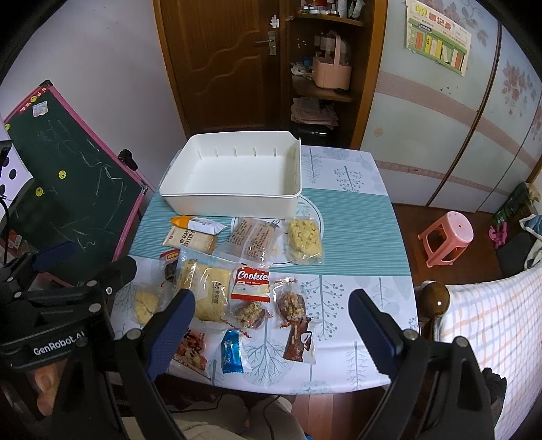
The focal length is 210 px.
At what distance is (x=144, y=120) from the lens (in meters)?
0.99

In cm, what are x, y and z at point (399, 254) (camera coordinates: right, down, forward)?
(28.4, 4.7, 39.6)

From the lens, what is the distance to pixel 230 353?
293 mm

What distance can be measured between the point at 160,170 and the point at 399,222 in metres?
1.73

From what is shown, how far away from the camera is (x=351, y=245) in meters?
0.41

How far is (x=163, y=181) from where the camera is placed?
419mm

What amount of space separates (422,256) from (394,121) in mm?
861

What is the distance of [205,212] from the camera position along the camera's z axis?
45.1 centimetres

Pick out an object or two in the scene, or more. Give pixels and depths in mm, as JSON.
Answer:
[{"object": "brown wrapper", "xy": [300, 342], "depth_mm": 305}]

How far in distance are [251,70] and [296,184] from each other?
126.5 centimetres

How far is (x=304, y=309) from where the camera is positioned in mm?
329

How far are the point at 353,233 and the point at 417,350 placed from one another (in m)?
0.40

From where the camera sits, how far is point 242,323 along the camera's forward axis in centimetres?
30.4

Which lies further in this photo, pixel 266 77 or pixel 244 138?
pixel 266 77

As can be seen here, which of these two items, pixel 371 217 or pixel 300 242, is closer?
pixel 300 242

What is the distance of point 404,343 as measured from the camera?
64 mm

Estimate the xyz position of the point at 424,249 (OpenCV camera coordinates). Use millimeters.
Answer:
(1024, 114, 1108)

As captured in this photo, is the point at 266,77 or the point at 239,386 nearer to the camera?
the point at 239,386
